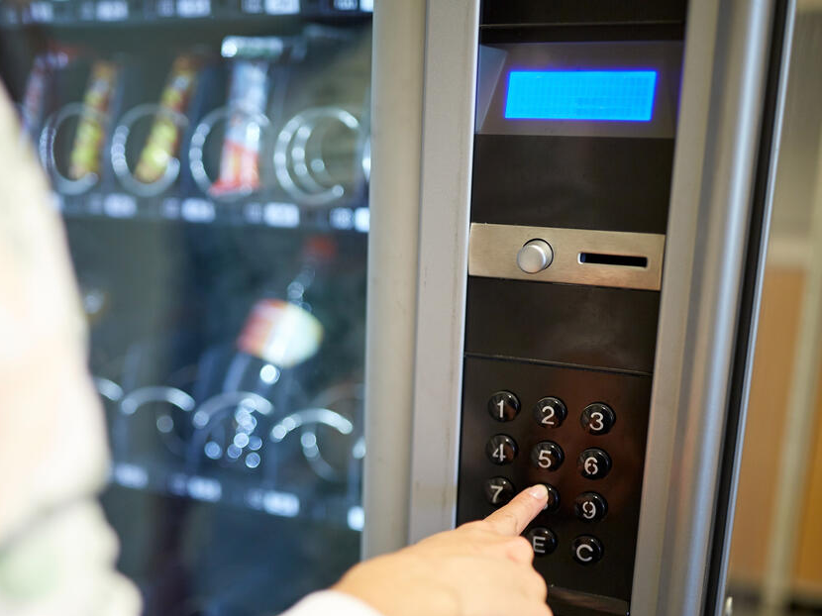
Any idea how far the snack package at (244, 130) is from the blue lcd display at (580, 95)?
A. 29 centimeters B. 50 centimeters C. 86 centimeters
B.
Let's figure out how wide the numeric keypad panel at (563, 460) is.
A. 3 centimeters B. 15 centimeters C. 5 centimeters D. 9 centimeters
B.
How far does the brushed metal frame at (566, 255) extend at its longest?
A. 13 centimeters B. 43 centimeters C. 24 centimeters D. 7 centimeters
A.
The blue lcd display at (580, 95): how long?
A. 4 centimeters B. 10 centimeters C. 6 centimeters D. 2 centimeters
B.
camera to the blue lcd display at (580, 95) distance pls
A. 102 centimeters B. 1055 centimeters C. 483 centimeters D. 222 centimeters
A.
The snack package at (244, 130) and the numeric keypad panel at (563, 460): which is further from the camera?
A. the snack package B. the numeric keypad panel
A.
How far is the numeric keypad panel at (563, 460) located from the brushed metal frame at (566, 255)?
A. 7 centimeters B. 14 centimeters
B.
